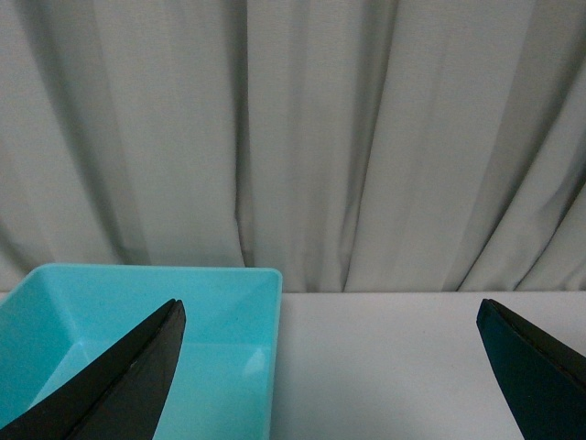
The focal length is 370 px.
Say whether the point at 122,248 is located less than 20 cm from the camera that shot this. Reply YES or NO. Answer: NO
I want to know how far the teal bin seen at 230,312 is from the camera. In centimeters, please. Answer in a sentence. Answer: The teal bin seen at 230,312 has a depth from the camera of 37.9 cm.
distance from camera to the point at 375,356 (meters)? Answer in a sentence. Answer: Looking through the camera, the point at 375,356 is about 0.401 m away.
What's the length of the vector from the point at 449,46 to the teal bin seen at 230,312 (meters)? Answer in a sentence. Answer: The teal bin seen at 230,312 lies at a distance from the point at 449,46 of about 0.317 m.
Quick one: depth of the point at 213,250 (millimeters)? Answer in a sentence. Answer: The camera sees the point at 213,250 at a depth of 427 mm.
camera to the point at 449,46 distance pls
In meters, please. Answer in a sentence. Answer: The distance from the camera to the point at 449,46 is 0.300 m.
